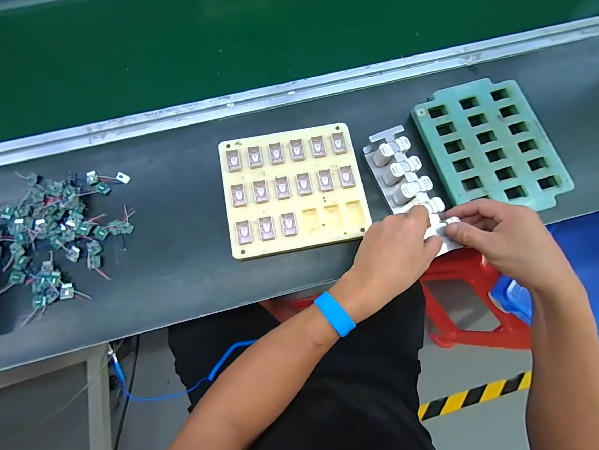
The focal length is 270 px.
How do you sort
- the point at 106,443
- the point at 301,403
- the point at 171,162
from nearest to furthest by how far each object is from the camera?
the point at 301,403
the point at 171,162
the point at 106,443

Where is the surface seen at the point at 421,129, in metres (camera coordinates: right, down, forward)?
(0.191, -0.150, 0.426)

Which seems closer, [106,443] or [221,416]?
[221,416]

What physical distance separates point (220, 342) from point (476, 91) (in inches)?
25.17

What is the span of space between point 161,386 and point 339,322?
0.827 m

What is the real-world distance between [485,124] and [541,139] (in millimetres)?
82

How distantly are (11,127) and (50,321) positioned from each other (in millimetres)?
1135

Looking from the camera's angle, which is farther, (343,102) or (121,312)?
(343,102)

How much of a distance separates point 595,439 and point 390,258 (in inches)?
9.90

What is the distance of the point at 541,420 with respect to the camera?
0.989 ft

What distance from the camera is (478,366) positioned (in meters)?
1.003

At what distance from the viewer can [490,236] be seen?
317mm

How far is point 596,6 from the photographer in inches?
33.64

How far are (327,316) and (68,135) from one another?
0.487 metres

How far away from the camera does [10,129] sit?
1038 millimetres

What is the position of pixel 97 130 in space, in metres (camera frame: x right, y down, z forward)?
(-0.325, -0.151, 0.436)

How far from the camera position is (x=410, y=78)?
477 millimetres

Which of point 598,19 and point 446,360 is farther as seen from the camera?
point 446,360

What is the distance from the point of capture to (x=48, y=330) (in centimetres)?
36.8

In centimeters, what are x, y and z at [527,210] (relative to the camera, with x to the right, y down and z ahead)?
(25.3, -1.6, 30.0)

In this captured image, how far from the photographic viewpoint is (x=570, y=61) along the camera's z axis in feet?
1.546

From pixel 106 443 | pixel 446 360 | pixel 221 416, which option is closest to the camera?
pixel 221 416

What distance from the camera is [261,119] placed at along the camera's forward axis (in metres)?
0.451
